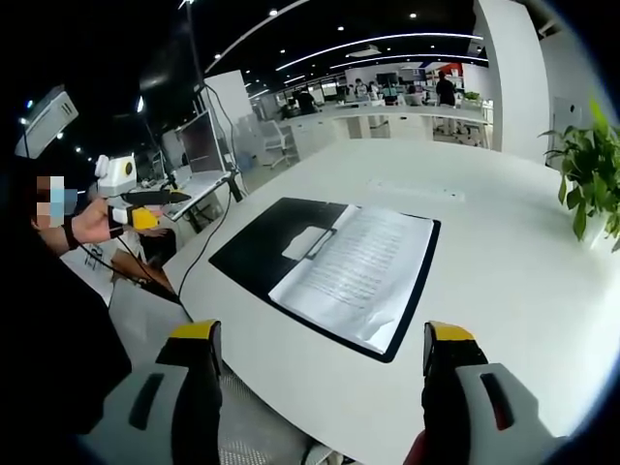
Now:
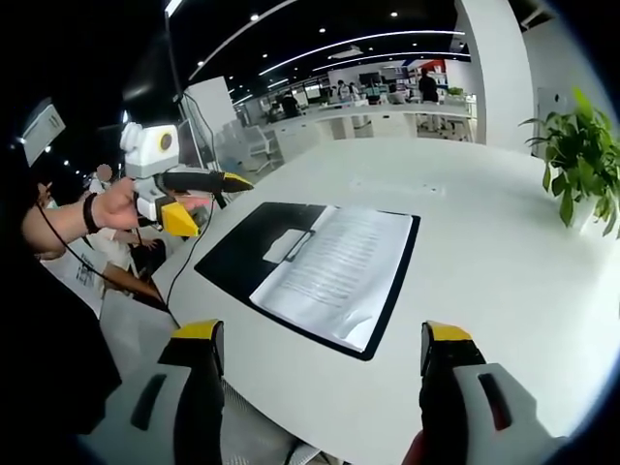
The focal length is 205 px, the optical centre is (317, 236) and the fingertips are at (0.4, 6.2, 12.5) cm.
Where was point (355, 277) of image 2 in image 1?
[377, 278]
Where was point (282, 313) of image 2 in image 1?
[303, 312]
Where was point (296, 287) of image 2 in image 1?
[318, 285]
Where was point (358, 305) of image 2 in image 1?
[380, 307]
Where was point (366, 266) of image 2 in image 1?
[388, 268]
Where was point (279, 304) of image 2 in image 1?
[300, 303]
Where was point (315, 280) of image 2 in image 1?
[337, 280]
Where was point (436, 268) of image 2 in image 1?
[455, 274]
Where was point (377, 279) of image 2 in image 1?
[399, 281]
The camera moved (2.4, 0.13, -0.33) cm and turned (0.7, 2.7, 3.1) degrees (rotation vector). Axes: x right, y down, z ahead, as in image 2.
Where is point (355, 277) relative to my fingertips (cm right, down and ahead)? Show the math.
Match in image 1: (377, 278)
Lens distortion: too large to triangulate
Depth by eye ≈ 31.8 cm
Right of the camera = (x - centre x) × depth / focal length = (355 - 317) × 31.8 / 205 = 5.9 cm
Down from the camera = (y - centre y) × depth / focal length = (277 - 236) × 31.8 / 205 = 6.4 cm
From the fingertips = (right, down, depth) - fingertips = (5.9, 6.4, 31.8) - (0.4, 6.2, 12.5) = (5.5, 0.2, 19.3) cm
If I closed now, would that point be between the fingertips? no
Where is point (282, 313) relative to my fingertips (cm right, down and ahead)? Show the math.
Match in image 1: (303, 312)
Lens distortion: too large to triangulate
Depth by eye ≈ 29.6 cm
Right of the camera ≈ -5.4 cm
Down from the camera ≈ 11.8 cm
From the fingertips = (right, down, depth) - fingertips = (-5.4, 11.8, 29.6) - (0.4, 6.2, 12.5) = (-5.8, 5.6, 17.1) cm
If I closed now, would that point be between the fingertips? no
